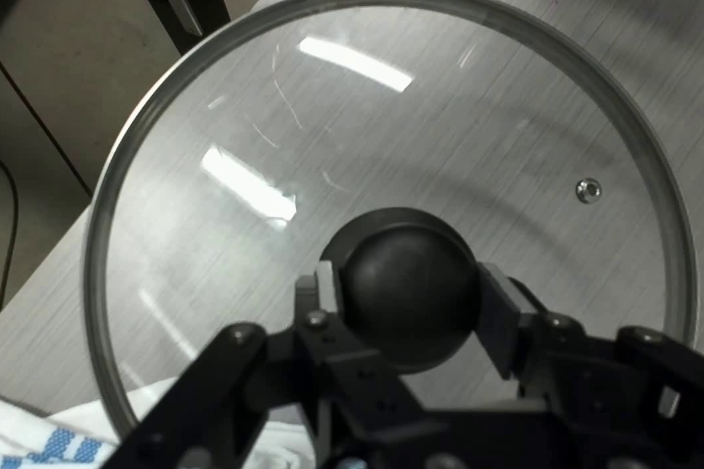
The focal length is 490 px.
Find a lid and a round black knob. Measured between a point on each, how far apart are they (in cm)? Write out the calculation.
Lid: at (358, 106), depth ≈ 26.0 cm
Round black knob: at (397, 252), depth ≈ 15.3 cm
Difference across the image ≈ 7.5 cm
Depth difference = 26.0 − 15.3 = 10.7 cm
Total distance = √(difference across the image² + depth difference²) = √(7.5² + 10.7²) = 13.1 cm
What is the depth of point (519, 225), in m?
0.249
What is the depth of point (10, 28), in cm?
111.0
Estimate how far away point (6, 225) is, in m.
1.050
